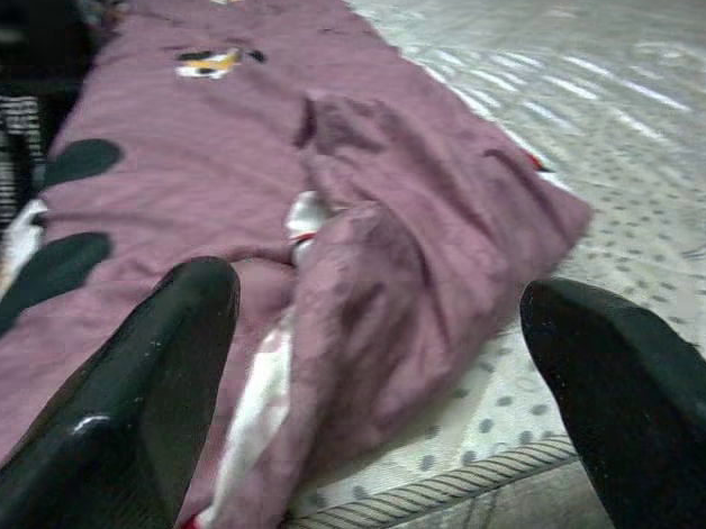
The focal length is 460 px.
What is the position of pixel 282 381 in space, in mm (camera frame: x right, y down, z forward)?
(-25, 41, 160)

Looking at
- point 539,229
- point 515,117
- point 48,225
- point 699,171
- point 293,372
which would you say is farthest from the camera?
point 515,117

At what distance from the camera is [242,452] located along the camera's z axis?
0.503 feet

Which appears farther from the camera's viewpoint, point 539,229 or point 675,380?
point 539,229

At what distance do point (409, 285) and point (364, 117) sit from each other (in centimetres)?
13.0

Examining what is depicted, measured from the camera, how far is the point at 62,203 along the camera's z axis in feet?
1.176

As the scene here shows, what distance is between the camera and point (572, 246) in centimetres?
32.5

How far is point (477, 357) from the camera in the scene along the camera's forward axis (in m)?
0.255

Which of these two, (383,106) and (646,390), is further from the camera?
(383,106)

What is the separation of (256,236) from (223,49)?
524mm

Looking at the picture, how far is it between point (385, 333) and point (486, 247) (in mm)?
79

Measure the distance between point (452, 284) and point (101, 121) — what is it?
1.489ft

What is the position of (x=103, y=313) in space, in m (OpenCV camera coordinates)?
(-0.134, 0.027, 0.245)

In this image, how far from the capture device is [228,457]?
155 mm

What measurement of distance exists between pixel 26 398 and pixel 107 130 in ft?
1.143

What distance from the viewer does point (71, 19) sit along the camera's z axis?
105.2 centimetres

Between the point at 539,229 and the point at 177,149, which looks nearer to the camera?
the point at 539,229

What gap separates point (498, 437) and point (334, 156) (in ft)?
0.590

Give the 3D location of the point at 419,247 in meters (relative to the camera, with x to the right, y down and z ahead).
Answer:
(0.031, -0.008, 0.214)

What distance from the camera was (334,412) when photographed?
0.576ft

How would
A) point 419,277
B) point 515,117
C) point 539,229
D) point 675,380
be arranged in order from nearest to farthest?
point 675,380 < point 419,277 < point 539,229 < point 515,117

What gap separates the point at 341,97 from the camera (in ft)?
0.923

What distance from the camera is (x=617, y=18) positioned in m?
0.895
